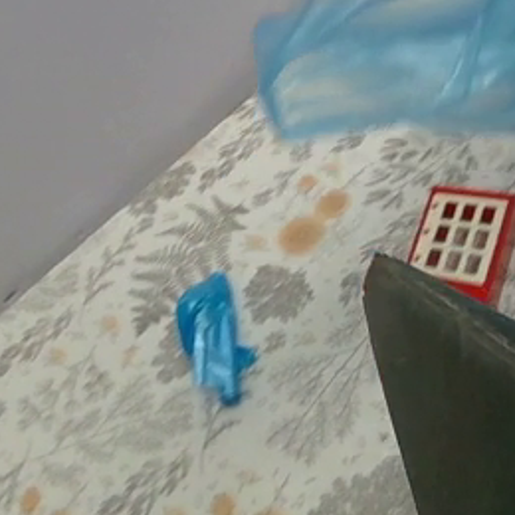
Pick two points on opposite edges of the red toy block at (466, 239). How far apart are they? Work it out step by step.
True span ≈ 6.6 cm
Edges: (419, 226), (509, 252)
Span in pixels = √((509 - 419)² + (252 - 226)²) = 94 px
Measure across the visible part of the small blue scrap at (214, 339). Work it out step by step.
True span ≈ 10.2 cm
Edges: (194, 286), (238, 400)
Span in pixels = √((238 - 194)² + (400 - 286)²) = 122 px
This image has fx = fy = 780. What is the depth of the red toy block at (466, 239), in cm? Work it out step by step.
Depth = focal length × true span / span in pixels = 780 × 6.6 / 94 = 54.8 cm
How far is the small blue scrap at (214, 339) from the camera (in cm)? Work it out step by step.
Depth = focal length × true span / span in pixels = 780 × 10.2 / 122 = 65.2 cm
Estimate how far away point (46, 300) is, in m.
0.78
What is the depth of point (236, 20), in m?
0.81
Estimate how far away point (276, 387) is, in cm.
60.9
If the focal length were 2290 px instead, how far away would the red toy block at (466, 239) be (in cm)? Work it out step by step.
Depth = focal length × true span / span in pixels = 2290 × 6.6 / 94 = 160.8 cm
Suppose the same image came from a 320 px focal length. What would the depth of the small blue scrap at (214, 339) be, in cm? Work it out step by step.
Depth = focal length × true span / span in pixels = 320 × 10.2 / 122 = 26.8 cm
